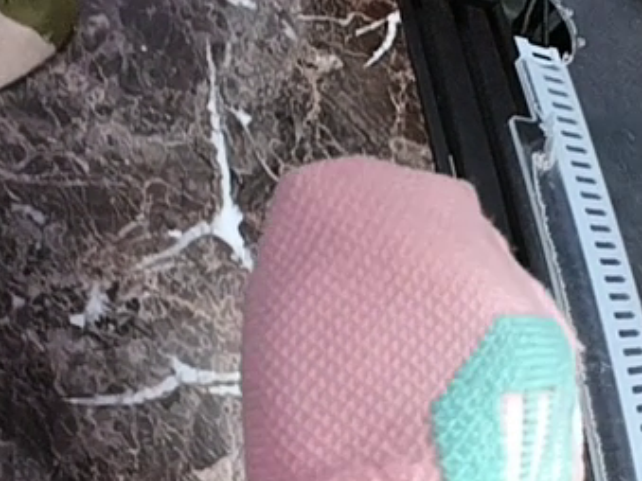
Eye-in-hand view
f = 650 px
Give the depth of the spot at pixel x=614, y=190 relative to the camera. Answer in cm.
38.1 cm
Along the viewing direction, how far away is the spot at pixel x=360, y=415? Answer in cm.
8.1 cm
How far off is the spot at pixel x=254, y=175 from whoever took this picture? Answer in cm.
29.3 cm
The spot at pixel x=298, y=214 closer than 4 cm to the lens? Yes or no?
No
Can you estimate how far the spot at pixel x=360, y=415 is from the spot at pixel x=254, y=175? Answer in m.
0.221 m
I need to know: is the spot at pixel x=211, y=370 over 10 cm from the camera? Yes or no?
Yes
